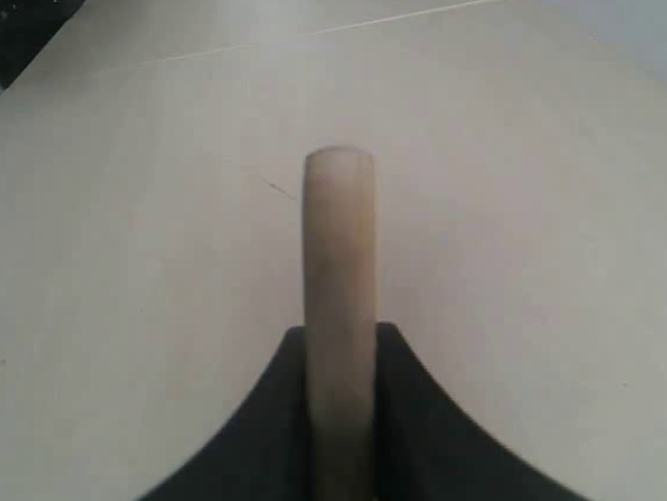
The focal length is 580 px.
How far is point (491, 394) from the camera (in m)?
0.29
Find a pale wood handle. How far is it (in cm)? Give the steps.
Pixel: (338, 180)
Edge pixels: (305, 330), (374, 329)
Size in pixels = sqrt((374 - 305)^2 + (330 - 329)^2) = 69 px
Real size ≈ 1.0 cm
Depth = focal length * real size / size in pixels = 580 * 1.0 / 69 = 8.4 cm
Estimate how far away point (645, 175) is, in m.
0.41
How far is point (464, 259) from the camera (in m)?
0.37
